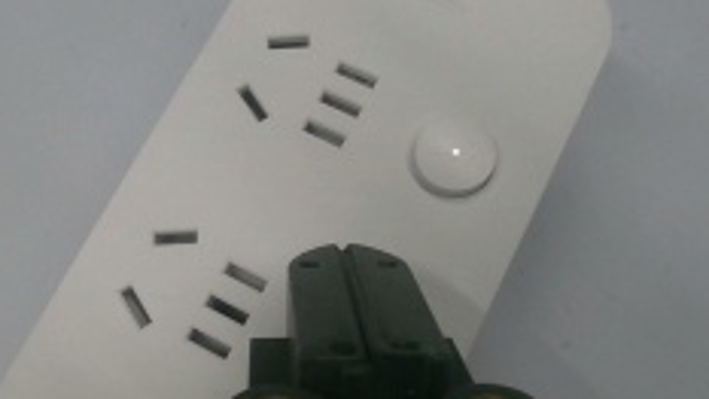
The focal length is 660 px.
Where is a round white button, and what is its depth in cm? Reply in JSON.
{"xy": [457, 150], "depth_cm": 11.4}
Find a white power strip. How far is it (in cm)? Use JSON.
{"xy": [366, 120], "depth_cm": 11.7}
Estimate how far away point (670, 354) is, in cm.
13.5
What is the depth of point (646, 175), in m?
0.144
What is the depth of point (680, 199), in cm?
14.2
